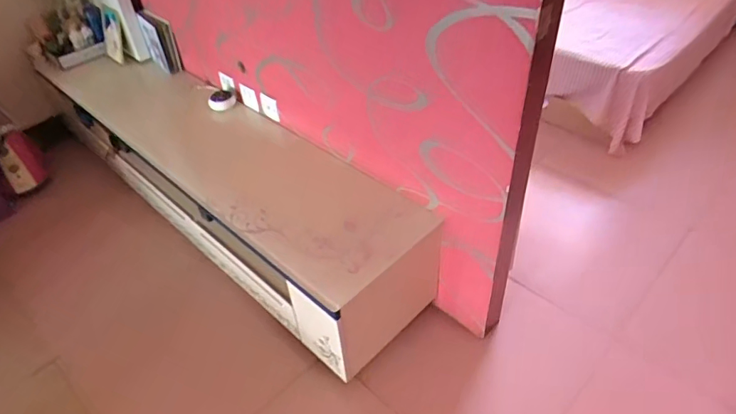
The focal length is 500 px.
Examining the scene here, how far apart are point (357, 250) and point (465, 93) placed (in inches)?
19.27

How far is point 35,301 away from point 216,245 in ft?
2.92

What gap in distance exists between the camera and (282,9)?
1.25 metres

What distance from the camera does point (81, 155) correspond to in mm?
2011

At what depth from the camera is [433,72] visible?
118.5cm

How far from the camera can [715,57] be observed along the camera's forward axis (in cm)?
209.9

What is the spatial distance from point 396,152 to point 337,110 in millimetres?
239

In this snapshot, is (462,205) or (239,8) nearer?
(462,205)

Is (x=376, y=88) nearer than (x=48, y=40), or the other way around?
(x=376, y=88)

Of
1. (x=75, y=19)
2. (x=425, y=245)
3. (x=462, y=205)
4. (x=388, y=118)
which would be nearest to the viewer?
(x=462, y=205)

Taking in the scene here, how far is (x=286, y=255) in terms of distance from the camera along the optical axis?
1252mm

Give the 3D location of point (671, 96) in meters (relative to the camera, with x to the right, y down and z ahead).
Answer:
(1.239, -0.452, 2.048)

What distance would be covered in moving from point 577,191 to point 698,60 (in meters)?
0.73

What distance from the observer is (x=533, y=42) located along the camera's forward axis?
35.74 inches

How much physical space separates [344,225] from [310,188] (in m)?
0.14

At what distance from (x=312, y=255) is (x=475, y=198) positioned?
1.422 feet

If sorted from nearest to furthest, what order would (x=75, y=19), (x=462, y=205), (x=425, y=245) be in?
(x=462, y=205) < (x=425, y=245) < (x=75, y=19)

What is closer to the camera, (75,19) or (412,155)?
(412,155)

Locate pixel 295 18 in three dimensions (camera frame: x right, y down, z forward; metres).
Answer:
(-0.181, -0.467, 1.245)

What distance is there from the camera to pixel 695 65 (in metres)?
2.03

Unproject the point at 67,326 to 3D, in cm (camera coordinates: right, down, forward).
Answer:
(-117.4, 46.5, 195.8)

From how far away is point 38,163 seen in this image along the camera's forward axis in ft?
6.54

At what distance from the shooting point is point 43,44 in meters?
1.94
